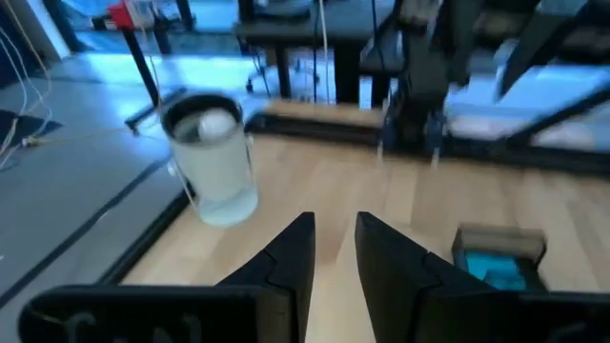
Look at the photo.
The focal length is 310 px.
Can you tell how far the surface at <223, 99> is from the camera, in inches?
Around 16.7 inches.
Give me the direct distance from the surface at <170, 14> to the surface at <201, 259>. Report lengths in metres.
Roughly 2.148 metres.
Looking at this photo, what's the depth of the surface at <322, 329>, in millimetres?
368 millimetres, roughly.
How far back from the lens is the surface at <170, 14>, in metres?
Close to 2.063 metres.
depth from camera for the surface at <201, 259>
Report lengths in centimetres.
46.2 centimetres.
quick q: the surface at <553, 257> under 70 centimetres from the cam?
yes
